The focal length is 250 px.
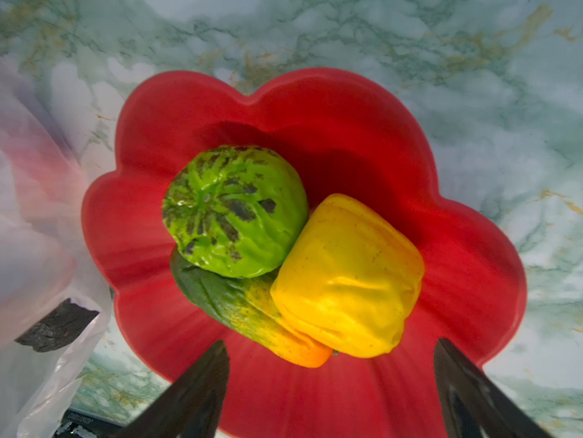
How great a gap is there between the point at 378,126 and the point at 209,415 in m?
0.115

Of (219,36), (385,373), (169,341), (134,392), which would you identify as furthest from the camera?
(134,392)

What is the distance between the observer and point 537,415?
0.163 meters

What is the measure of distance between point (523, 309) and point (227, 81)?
192 mm

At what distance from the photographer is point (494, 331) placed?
10.3 cm

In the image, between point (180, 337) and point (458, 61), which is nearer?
point (458, 61)

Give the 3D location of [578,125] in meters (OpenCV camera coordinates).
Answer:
(0.141, -0.043, 0.098)

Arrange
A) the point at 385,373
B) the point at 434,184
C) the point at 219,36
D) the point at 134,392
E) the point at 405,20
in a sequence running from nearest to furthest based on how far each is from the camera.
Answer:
the point at 434,184 < the point at 405,20 < the point at 219,36 < the point at 385,373 < the point at 134,392

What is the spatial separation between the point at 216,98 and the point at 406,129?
83mm

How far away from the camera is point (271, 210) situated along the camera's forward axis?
0.109 meters

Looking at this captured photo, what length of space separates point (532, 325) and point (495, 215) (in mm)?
81

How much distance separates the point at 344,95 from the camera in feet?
0.311

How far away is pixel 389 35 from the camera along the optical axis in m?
0.116

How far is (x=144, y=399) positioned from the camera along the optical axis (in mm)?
356

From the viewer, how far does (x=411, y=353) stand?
0.505 feet

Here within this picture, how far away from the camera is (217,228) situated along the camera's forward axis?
109mm

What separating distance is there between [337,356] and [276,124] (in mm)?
175

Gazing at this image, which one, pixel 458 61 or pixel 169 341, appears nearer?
pixel 458 61

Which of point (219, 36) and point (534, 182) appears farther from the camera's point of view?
point (219, 36)

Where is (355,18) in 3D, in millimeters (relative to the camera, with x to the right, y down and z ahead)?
(33, -97, 119)

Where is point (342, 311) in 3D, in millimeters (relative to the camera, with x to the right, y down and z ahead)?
(22, 36, 101)

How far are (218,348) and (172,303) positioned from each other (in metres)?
0.139

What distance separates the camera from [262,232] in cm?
10.7
